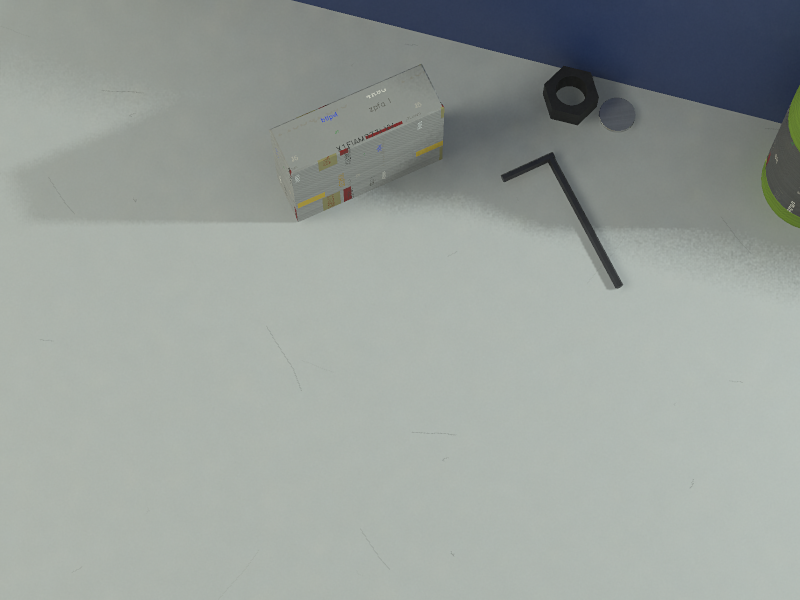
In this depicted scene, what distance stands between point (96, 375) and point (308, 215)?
137 millimetres

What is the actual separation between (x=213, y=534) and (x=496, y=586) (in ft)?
0.470

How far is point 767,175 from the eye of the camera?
42.14 inches

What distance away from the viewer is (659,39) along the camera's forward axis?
1.044m

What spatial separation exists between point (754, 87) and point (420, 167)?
17.8 centimetres

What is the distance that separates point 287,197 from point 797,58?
0.885 feet

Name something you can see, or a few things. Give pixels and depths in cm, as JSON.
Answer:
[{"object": "nut", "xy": [575, 81], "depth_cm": 109.8}, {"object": "box", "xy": [359, 142], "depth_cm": 102.0}]

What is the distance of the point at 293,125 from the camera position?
1023 mm

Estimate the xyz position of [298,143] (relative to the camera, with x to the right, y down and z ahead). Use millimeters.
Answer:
(-50, -77, 1020)

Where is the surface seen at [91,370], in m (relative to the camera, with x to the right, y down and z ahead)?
(-0.158, 0.036, 1.059)

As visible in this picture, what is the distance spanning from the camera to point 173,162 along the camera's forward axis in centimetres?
109.3

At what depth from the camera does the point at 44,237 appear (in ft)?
3.546

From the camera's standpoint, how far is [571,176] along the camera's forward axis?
1090 millimetres

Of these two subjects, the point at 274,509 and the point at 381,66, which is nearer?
the point at 274,509

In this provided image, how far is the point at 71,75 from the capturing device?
43.64 inches

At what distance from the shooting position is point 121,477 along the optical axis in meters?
1.042
